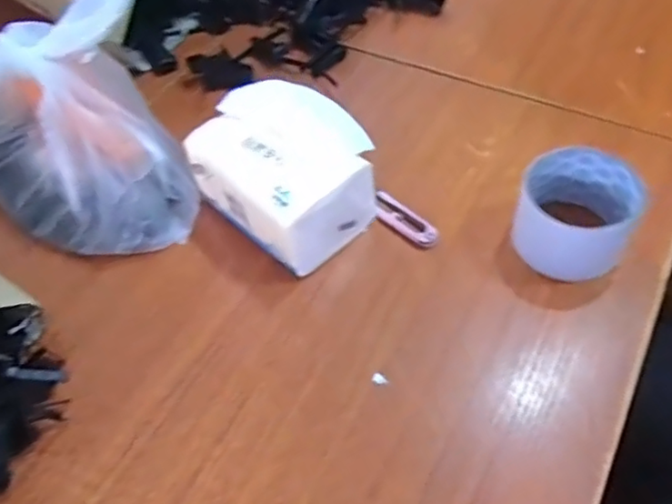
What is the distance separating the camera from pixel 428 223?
1.580ft

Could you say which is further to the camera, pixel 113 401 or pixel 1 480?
pixel 113 401

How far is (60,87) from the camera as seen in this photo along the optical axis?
43.8 cm

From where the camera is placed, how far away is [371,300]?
0.449 metres

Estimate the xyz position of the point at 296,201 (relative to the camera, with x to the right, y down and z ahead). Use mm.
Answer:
(-28, -36, 426)

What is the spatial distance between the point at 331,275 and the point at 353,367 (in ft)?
0.260

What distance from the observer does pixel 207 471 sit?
385mm

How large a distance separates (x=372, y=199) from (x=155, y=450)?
0.239 metres

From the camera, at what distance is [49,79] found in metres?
0.437

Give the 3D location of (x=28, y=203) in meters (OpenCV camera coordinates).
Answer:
(-0.258, -0.041, 0.505)

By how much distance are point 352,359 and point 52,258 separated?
26.8 centimetres

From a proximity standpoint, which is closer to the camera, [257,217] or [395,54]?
[257,217]

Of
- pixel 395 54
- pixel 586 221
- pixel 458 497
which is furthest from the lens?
pixel 395 54

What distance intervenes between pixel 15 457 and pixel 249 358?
16.1 centimetres

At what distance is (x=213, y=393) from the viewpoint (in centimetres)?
41.8

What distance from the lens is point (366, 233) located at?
19.01 inches

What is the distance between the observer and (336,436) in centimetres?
39.5

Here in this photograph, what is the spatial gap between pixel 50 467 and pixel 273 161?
255mm

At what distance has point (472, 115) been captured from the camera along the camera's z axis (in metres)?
0.563

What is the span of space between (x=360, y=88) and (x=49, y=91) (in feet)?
0.947

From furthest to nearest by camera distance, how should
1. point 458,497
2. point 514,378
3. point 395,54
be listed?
point 395,54 > point 514,378 > point 458,497

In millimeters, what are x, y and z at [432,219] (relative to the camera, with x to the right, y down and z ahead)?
(80, -27, 491)

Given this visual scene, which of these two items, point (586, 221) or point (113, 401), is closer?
point (113, 401)
